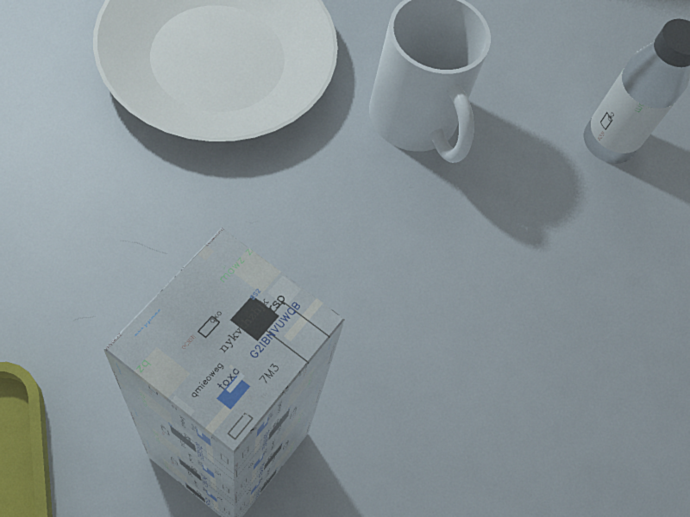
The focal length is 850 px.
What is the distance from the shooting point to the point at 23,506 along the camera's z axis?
0.497m

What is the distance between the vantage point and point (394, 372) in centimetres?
56.3

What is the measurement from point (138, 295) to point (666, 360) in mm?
365

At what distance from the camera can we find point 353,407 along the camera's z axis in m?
0.549

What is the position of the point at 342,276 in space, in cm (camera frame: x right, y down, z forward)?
(-0.2, 1.2, 58.9)

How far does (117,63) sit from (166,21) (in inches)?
2.42

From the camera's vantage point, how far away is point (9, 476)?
503 mm

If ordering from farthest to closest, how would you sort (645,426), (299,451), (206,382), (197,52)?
(197,52), (645,426), (299,451), (206,382)

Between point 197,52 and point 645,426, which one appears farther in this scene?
point 197,52

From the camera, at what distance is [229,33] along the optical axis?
663mm

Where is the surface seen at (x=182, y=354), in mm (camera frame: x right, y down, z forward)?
(-66, 39, 344)

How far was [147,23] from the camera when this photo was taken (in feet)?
2.140

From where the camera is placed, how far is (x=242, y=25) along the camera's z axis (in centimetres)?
66.7

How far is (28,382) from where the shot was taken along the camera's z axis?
51.5 cm

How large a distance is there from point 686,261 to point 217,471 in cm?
40.3

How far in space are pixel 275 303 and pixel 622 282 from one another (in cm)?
34.3

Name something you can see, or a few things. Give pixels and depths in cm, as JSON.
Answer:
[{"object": "plate", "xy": [216, 63], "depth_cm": 64.9}, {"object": "bottle", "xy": [641, 95], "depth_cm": 58.6}, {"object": "box", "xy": [225, 372], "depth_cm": 34.2}, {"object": "mug", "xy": [425, 92], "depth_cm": 57.5}]

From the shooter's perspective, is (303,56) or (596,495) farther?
(303,56)
